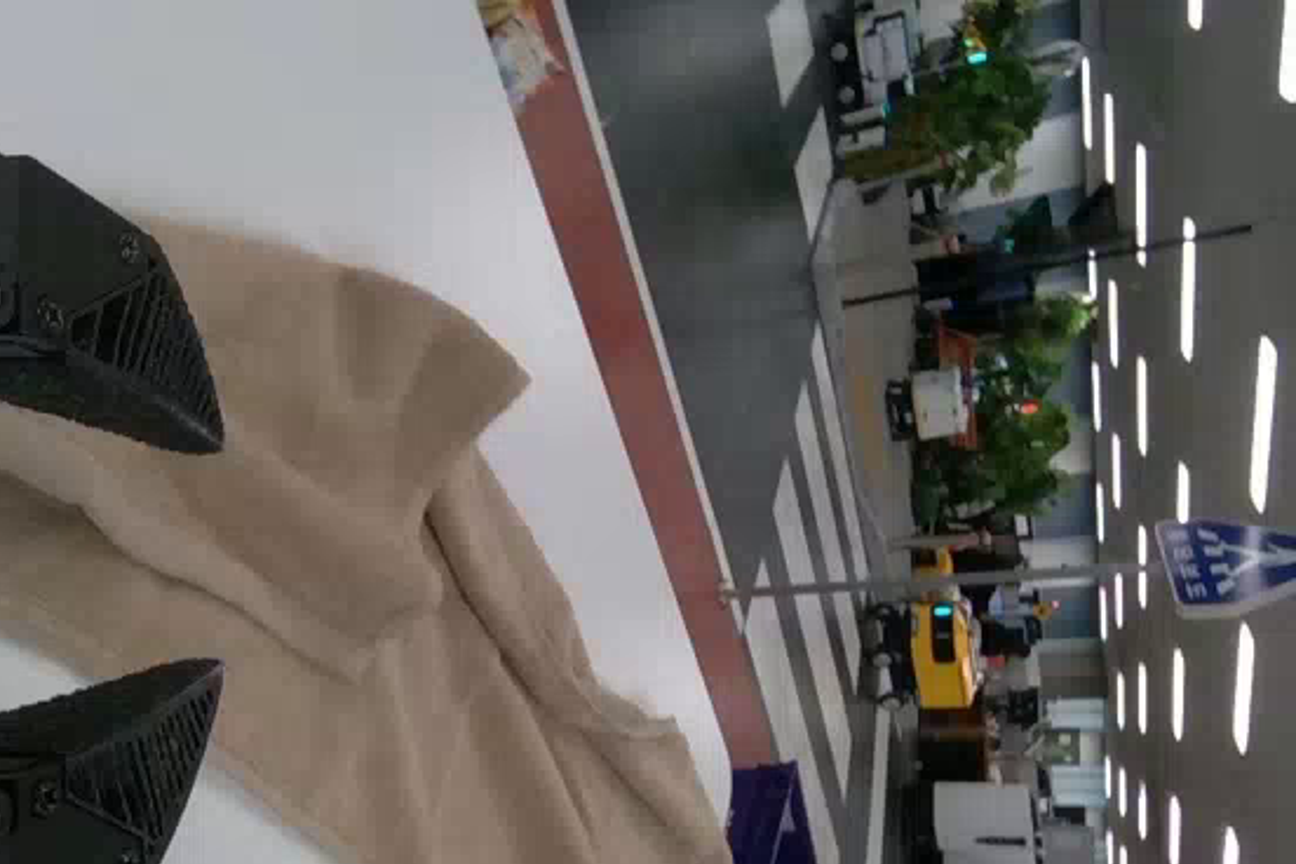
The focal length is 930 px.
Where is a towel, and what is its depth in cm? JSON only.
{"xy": [416, 714], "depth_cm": 42.6}
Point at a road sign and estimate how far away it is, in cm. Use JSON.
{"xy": [1231, 569], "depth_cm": 290.4}
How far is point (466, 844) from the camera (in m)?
0.450
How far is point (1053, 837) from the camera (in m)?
8.337
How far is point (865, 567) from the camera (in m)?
7.302
